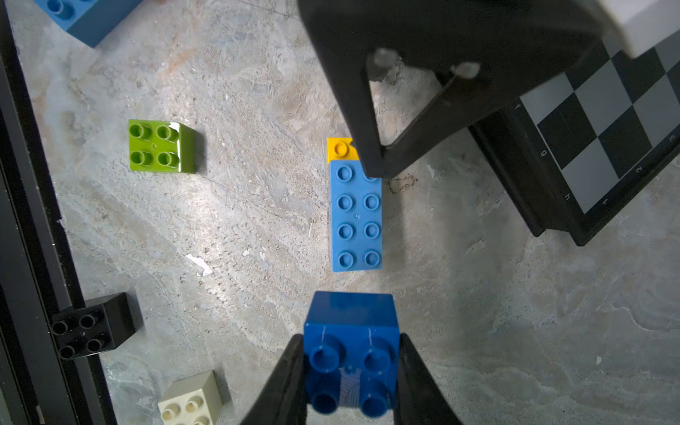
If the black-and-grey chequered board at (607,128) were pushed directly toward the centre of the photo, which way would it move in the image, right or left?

left

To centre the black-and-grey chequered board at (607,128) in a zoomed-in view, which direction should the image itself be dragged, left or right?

left

